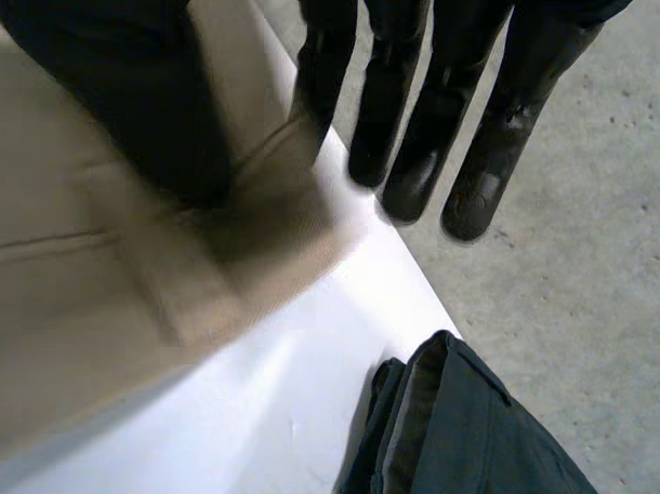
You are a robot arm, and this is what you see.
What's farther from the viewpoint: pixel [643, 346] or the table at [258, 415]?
pixel [643, 346]
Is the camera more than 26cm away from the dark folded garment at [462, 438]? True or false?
false
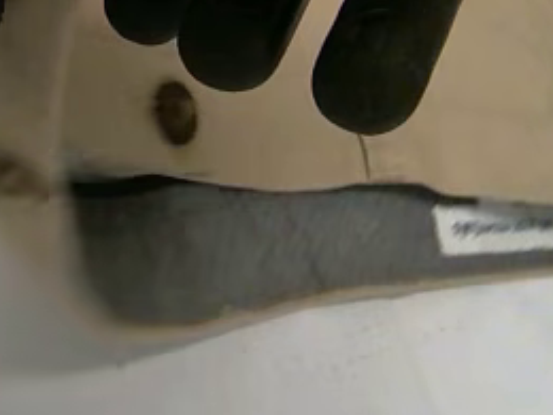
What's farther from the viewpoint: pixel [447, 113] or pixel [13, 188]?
pixel [447, 113]
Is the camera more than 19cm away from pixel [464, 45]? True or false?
true
